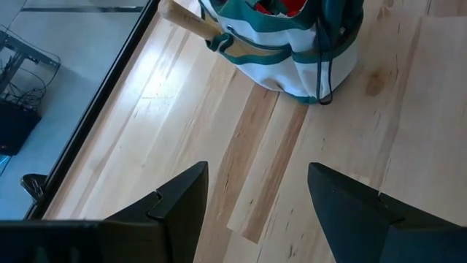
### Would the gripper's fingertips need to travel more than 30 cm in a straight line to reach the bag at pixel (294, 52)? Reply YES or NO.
NO.

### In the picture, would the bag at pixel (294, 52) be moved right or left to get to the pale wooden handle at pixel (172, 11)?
Left.

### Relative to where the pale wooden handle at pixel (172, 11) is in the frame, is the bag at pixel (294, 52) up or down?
Down.

